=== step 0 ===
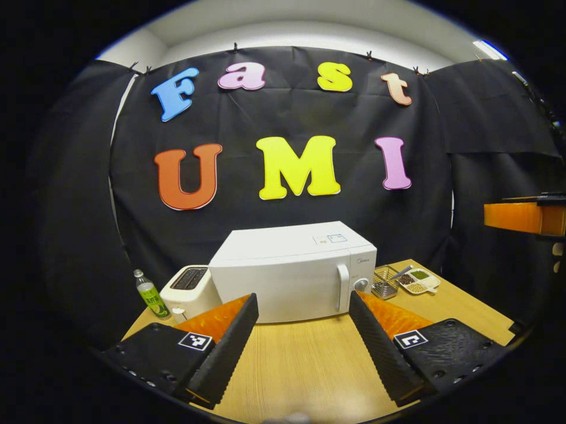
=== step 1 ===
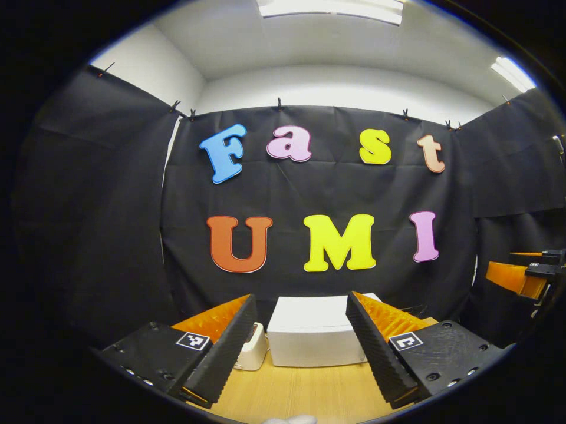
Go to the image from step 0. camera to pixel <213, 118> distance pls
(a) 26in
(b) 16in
a
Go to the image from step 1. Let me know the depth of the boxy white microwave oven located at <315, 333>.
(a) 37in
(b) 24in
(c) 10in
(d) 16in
d
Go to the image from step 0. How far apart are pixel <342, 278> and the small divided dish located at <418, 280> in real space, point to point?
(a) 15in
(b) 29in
a
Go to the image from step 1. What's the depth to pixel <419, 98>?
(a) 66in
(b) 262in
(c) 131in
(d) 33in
d
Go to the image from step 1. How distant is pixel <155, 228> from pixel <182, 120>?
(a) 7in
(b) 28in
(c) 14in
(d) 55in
b
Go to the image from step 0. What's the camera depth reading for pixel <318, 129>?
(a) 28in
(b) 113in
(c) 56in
a
